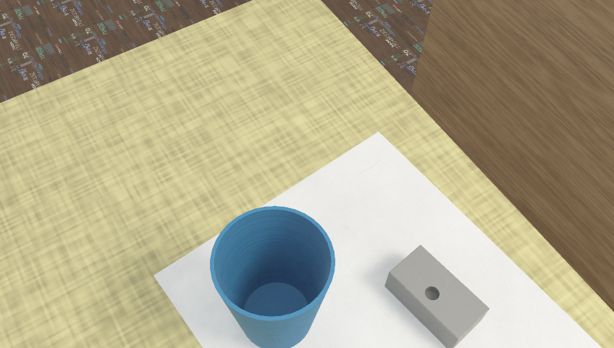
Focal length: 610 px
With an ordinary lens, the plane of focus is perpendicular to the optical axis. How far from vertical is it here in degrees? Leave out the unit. 57
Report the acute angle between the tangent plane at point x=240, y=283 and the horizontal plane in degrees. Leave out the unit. 83
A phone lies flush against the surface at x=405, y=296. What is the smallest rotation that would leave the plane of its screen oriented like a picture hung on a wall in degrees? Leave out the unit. 0
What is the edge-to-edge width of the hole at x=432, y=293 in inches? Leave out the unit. 0.5
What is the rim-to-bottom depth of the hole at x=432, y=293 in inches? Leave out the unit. 0.4
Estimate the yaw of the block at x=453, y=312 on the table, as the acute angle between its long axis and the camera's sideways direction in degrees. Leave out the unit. 49
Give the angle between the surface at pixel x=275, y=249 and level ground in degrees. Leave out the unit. 83
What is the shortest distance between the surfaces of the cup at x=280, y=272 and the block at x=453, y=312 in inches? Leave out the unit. 2.5
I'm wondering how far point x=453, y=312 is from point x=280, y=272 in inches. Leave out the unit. 5.8
